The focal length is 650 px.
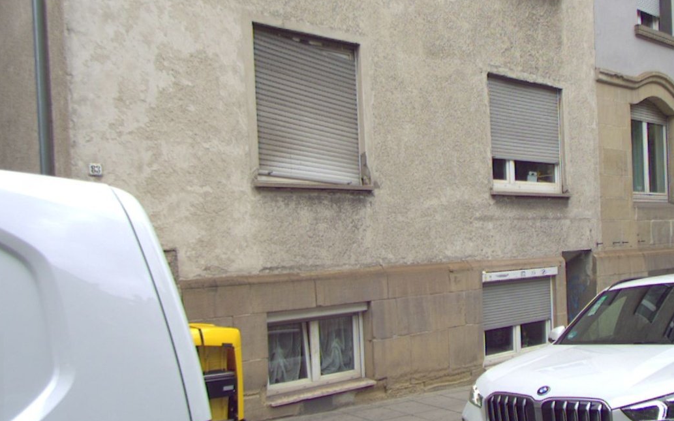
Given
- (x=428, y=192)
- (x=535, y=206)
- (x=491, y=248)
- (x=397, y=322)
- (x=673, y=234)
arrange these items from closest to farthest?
(x=397, y=322)
(x=428, y=192)
(x=491, y=248)
(x=535, y=206)
(x=673, y=234)

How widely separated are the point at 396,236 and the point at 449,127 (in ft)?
5.71

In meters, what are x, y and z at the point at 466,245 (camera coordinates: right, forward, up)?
(1.84, 8.88, -0.47)

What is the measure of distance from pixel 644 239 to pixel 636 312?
6.78 m

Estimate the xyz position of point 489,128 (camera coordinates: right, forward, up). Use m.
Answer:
(2.23, 9.30, 1.13)

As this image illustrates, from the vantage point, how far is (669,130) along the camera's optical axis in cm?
1317

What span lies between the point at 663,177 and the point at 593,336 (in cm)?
990

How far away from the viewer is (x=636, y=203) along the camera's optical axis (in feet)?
38.4

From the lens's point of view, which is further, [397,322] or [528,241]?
[528,241]

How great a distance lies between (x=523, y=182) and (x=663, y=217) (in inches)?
162

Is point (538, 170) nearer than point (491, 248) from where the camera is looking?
No

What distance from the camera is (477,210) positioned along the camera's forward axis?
907 cm

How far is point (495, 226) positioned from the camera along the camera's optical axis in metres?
9.27

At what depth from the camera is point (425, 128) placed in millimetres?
8560

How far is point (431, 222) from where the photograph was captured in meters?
8.49

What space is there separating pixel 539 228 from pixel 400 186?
2.90 m

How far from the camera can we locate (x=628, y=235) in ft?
37.7

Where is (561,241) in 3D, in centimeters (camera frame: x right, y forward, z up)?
(363, 1018, -48)

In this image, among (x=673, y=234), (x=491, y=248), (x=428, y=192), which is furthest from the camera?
(x=673, y=234)

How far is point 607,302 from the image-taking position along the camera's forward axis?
17.2 ft

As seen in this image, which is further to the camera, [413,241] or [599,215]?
[599,215]

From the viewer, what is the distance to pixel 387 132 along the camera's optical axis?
814 cm

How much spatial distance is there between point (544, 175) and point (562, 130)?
750 mm
